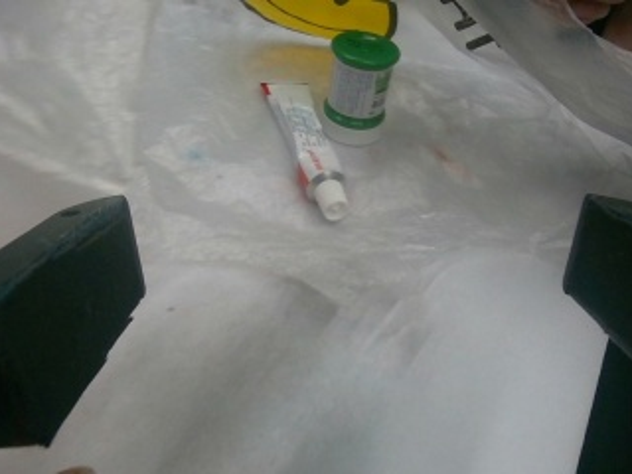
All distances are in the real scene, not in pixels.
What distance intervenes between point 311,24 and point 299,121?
0.121 m

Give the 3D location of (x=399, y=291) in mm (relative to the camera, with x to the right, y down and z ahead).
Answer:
(39, 25, 196)

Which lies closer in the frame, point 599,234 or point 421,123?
point 599,234

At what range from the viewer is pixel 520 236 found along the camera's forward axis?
229 millimetres

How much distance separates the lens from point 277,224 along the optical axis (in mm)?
213

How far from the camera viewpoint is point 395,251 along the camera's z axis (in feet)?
0.690

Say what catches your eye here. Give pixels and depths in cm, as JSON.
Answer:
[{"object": "tube", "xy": [307, 149], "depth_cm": 23.3}]

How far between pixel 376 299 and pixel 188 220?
0.318 feet

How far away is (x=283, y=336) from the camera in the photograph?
0.575 ft

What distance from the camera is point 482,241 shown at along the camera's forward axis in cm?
22.2

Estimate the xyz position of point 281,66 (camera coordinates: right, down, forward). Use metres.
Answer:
(-0.025, -0.125, 0.314)

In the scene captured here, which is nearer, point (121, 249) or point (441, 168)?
point (121, 249)

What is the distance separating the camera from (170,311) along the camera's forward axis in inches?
6.99

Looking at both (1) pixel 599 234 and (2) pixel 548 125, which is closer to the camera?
(1) pixel 599 234

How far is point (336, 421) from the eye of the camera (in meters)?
0.155

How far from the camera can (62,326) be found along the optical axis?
0.212 feet

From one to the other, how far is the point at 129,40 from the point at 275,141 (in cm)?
14.6

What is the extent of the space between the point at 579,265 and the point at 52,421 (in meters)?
0.094
